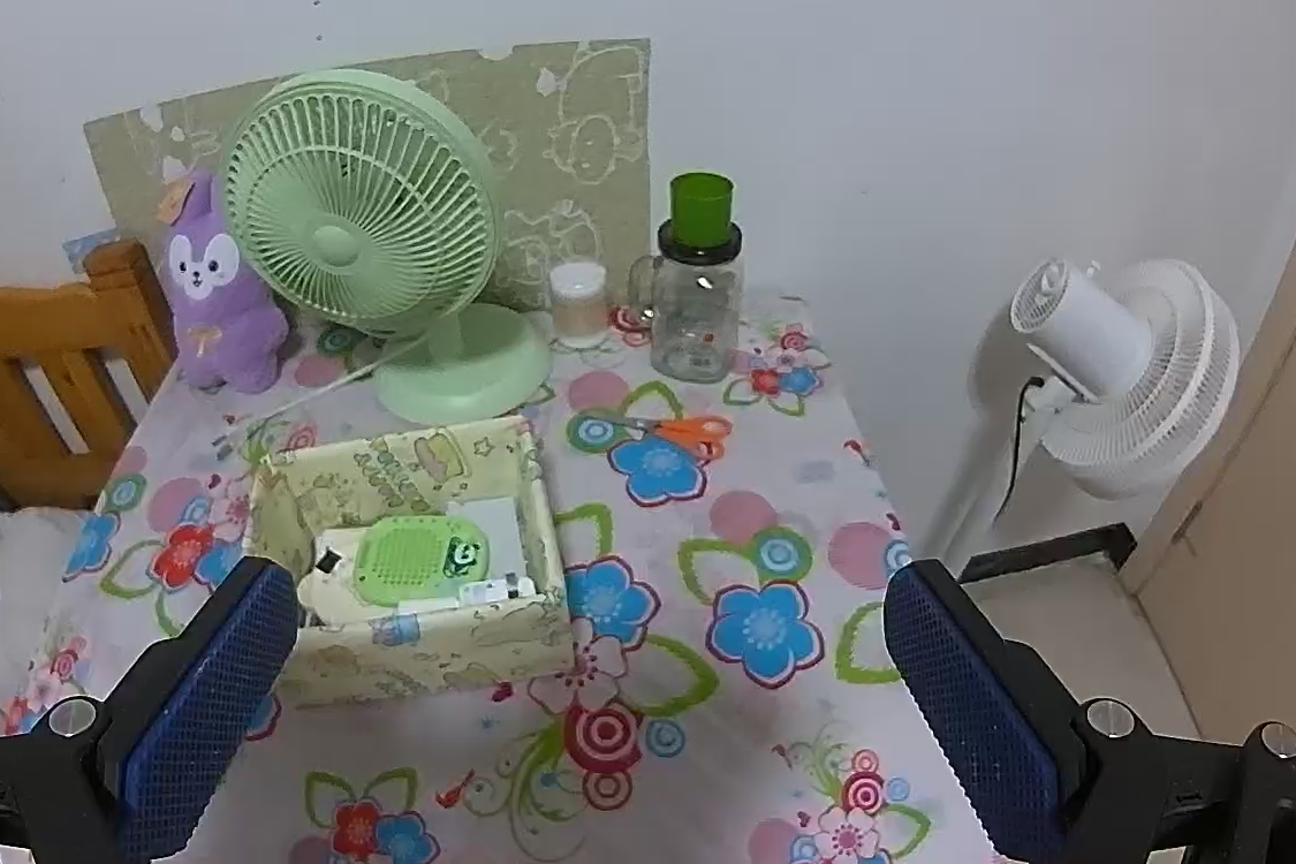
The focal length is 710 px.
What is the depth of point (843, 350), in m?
0.828
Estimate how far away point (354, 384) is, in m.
0.677
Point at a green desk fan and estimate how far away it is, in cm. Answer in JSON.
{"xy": [365, 220], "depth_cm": 44.8}
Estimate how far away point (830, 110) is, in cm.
64.3
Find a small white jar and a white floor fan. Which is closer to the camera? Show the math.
Small white jar: at (578, 303), depth ~ 66.9 cm
White floor fan: at (1120, 370), depth ~ 60.7 cm
Comparison: 60.7 < 66.9
Closer: white floor fan
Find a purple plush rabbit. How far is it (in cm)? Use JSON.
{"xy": [216, 289], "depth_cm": 61.8}
